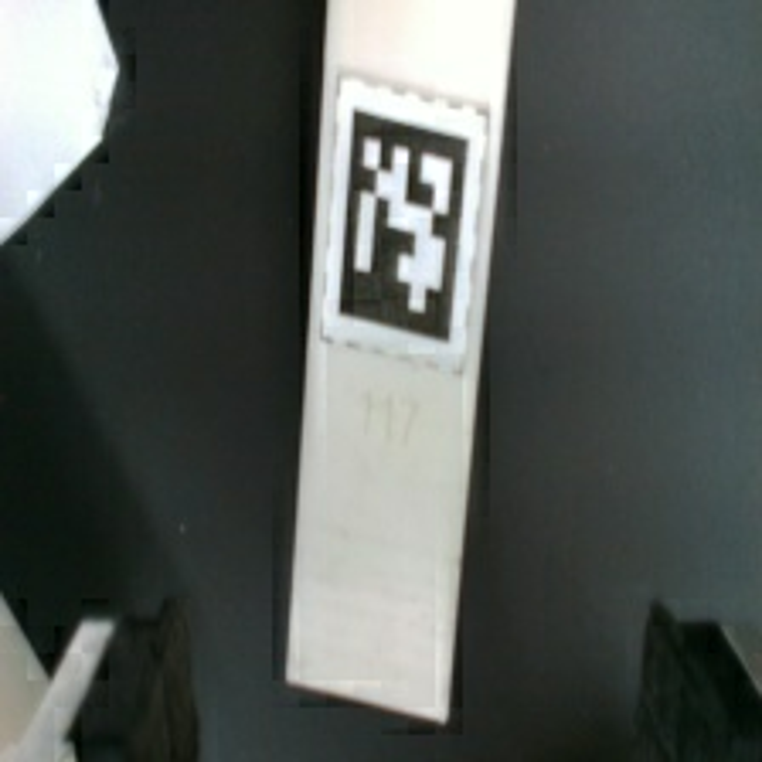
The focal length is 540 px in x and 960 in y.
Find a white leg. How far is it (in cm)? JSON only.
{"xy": [403, 375], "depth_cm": 9.5}
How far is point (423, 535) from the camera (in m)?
0.097
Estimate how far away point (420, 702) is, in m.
0.099
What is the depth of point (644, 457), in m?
0.126
